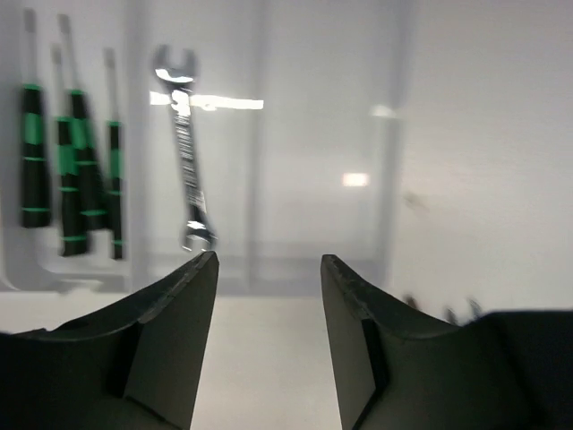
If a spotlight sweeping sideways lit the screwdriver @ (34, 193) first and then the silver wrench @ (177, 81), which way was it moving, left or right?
Right
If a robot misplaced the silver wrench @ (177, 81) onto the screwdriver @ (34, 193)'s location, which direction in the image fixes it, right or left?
Right
